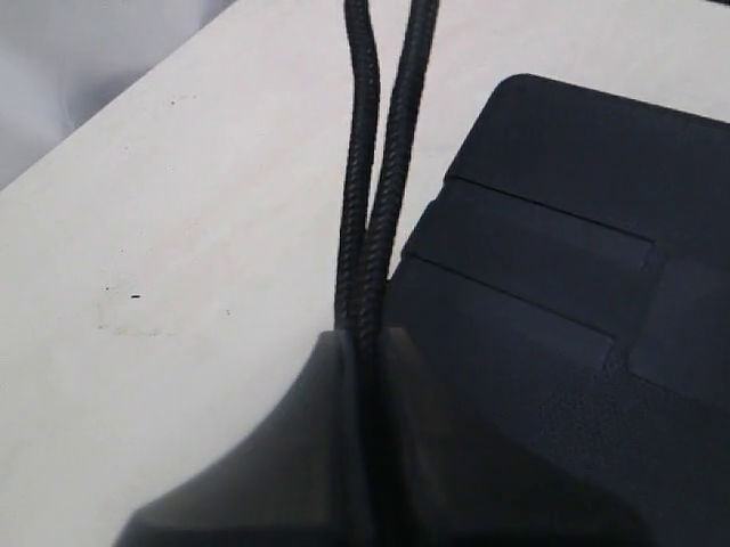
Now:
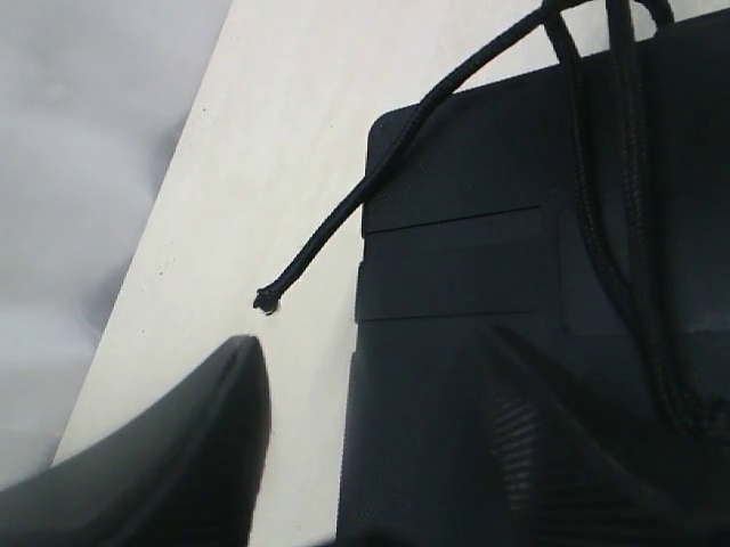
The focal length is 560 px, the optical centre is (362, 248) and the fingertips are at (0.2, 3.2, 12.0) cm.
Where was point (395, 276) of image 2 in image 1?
[466, 231]
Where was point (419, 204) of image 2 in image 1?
[523, 178]
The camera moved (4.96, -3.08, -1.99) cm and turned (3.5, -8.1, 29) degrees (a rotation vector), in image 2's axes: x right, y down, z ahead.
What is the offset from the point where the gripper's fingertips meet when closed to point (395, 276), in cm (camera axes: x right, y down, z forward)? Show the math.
Same point in image 1: (466, 231)
Lens distortion: small
With the camera's turn undone = (466, 231) rotated by (-3.5, 8.1, -29) degrees = (533, 194)
Disparity in x = 533 − 395 = 138 px
Pixels from centre = 533 − 362 = 171 px
Depth = (focal length × move right − pixels from centre × move ahead) ÷ disparity = (560 × 4.96 − 171 × (-1.99)) ÷ 138 = (2777.6 − (-340.29)) ÷ 138 = 3117.89 ÷ 138 = 22.6 cm
Right of the camera = (x − centre x) × depth ÷ focal length = (395 − 362) × 22.6 ÷ 560 = 1.3 cm
Down from the camera = (y − centre y) × depth ÷ focal length = (276 − 248) × 22.6 ÷ 560 = 1.1 cm
Offset = (right, down, depth) − fingertips = (1.3, 1.1, 22.6) − (0.2, 3.2, 12.0) = (1.1, -2.1, 10.6) cm
Between the fingers? no
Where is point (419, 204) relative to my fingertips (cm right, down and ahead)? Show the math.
Same point in image 1: (523, 178)
Lens distortion: small
With the camera's turn undone = (523, 178) rotated by (-3.5, 8.1, -29) degrees = (559, 117)
Disparity in x = 559 − 419 = 140 px
Pixels from centre = 559 − 362 = 197 px
Depth = (focal length × move right − pixels from centre × move ahead) ÷ disparity = (560 × 4.96 − 197 × (-1.99)) ÷ 140 = (2777.6 − (-392.03)) ÷ 140 = 3169.63 ÷ 140 = 22.6 cm
Right of the camera = (x − centre x) × depth ÷ focal length = (419 − 362) × 22.6 ÷ 560 = 2.3 cm
Down from the camera = (y − centre y) × depth ÷ focal length = (204 − 248) × 22.6 ÷ 560 = -1.8 cm
Offset = (right, down, depth) − fingertips = (2.3, -1.8, 22.6) − (0.2, 3.2, 12.0) = (2.1, -5.0, 10.6) cm
Between the fingers? no
